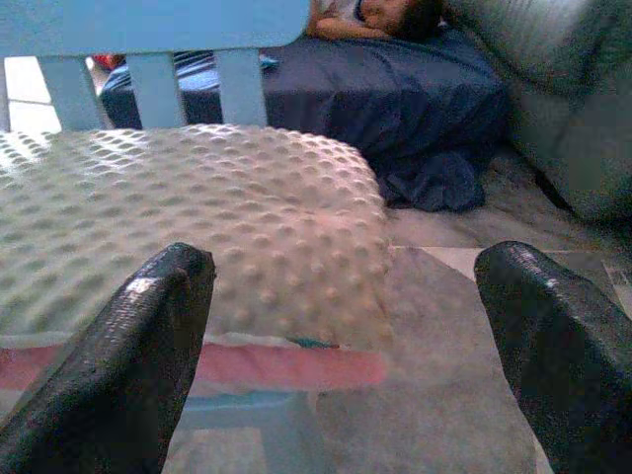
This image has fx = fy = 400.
Depth to the surface at x=354, y=74, please. Give it in m.

0.864 m

Depth to the person at x=381, y=15, please. Give it in m.

0.998 m

whats closer to the camera the surface at x=39, y=349 or the surface at x=448, y=452

The surface at x=39, y=349

is the surface at x=428, y=280 further away than 1 m from cam
(yes/no)

No

